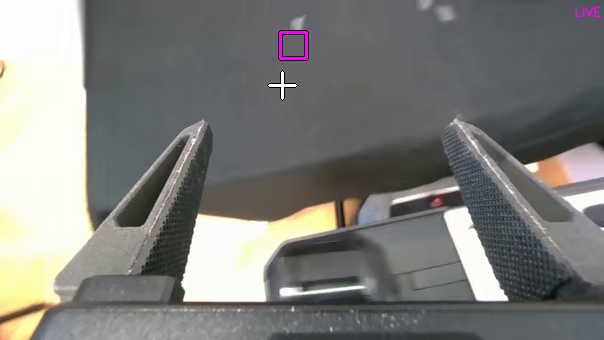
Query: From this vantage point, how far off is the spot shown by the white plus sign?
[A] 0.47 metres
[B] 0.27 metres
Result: [A]
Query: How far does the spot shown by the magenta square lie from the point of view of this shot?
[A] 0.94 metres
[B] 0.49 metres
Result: [B]
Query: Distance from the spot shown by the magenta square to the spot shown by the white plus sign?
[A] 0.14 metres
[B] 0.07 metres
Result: [B]
